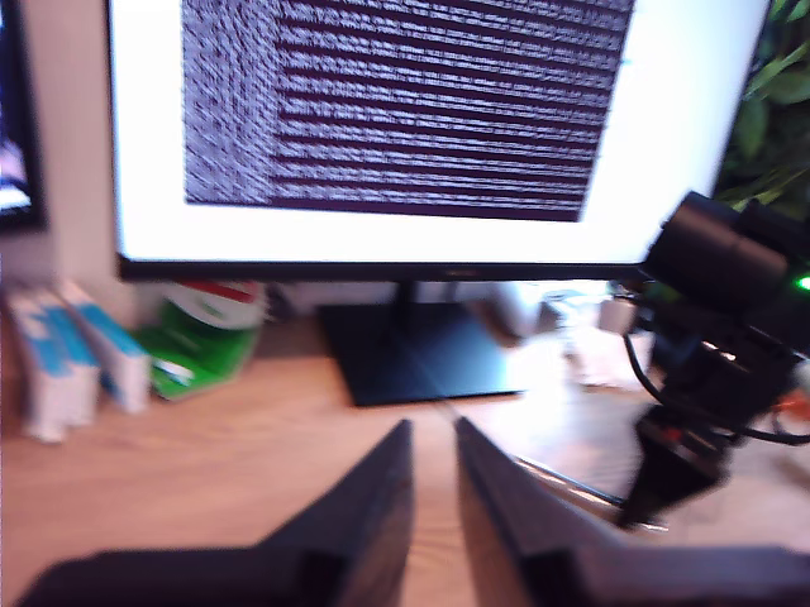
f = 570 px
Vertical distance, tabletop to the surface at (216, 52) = 27 cm
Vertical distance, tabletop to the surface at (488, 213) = 17 cm
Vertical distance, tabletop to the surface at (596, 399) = 0 cm
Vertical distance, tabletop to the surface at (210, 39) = 27 cm
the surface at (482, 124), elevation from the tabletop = 24 cm
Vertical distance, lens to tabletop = 31 cm
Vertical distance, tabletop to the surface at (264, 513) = 0 cm
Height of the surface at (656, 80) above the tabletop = 30 cm
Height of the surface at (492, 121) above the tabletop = 25 cm
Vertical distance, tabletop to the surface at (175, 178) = 18 cm
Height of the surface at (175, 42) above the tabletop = 27 cm
